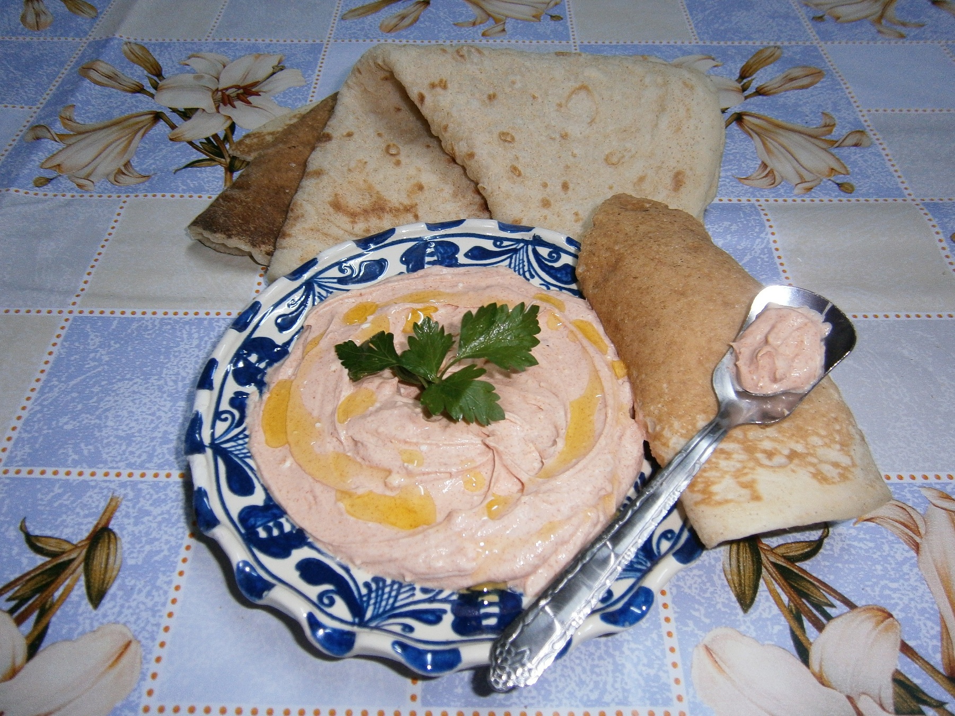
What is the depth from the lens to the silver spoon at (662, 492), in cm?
25.9
